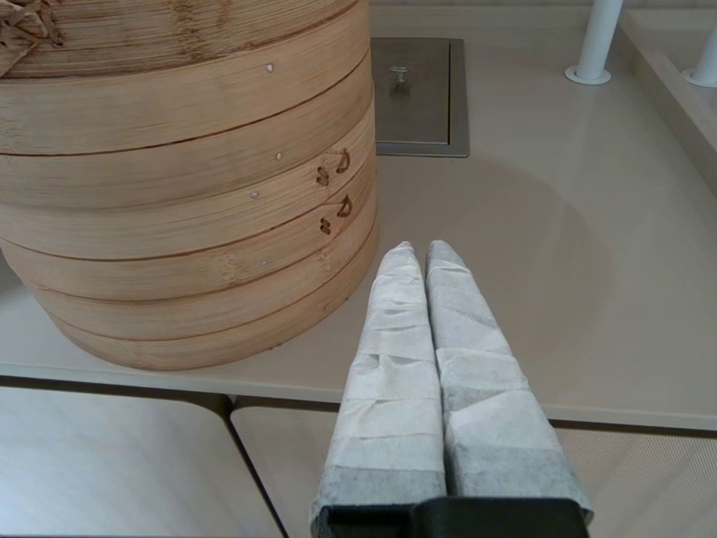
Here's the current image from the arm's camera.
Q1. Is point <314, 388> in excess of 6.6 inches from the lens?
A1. yes

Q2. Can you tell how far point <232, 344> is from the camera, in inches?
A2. 11.4 inches

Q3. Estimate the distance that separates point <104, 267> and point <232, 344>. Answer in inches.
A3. 3.3 inches

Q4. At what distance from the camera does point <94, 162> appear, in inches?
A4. 8.1 inches

